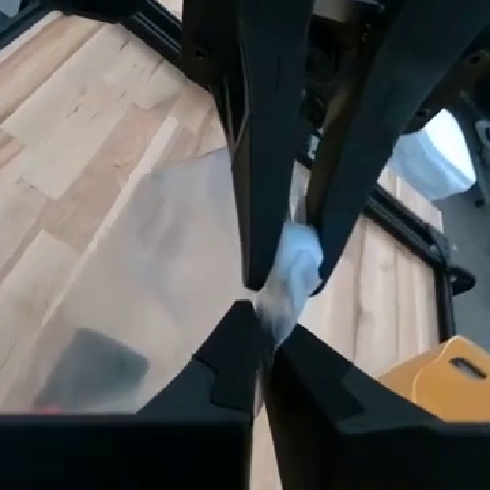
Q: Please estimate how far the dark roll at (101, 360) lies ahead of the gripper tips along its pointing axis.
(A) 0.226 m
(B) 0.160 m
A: (A)
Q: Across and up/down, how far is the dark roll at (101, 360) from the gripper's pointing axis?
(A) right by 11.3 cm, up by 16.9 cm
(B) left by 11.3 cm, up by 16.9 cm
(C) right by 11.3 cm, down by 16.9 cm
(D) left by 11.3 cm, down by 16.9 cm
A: (D)
